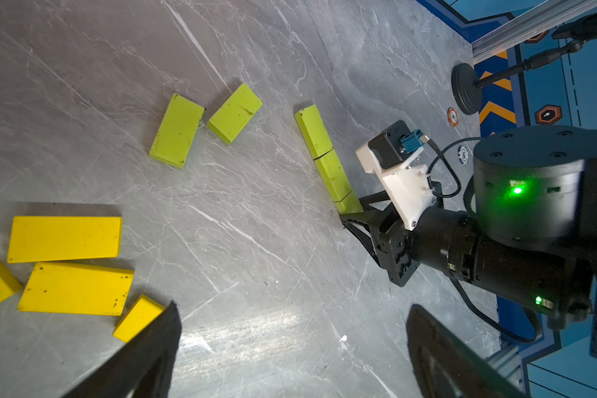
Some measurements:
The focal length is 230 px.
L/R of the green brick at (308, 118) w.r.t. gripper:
right
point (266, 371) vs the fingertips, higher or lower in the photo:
lower
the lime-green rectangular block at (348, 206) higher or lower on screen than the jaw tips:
higher
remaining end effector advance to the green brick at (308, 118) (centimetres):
23.9
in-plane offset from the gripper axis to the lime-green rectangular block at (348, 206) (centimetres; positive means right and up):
(7.1, -7.6)
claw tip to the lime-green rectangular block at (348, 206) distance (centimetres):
23.2
